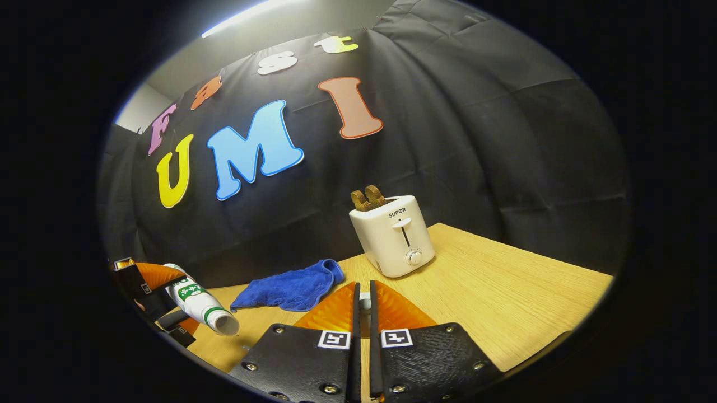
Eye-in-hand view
**Question:** Find the depth of the crumpled blue cloth near (291, 288). Report lengths in millimeters. Digits only.
**Answer:** 388

**Question:** In three-dimensional space, how far apart are the spot at pixel (247, 262) and the crumpled blue cloth near (291, 288)? Report lengths in millimeters. Digits only.
**Answer:** 283

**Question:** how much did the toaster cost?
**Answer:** can't tell from the photo

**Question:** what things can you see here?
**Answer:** there's a toaster with bread in it, a blue cloth, a white and green cup-like item, colorful letters on a black curtain, and gripper parts on a wooden table.

**Question:** distance from camera to the cream toaster near (394, 234)? Report lengths in millimeters. Digits only.
**Answer:** 321

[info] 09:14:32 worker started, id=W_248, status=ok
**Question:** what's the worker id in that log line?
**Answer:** the worker id is W_248.

**Question:** In this picture, how far from the camera is the spot at pixel (486, 95)? Report lengths in millimeters. Digits only.
**Answer:** 345

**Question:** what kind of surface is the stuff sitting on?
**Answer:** a light wooden table

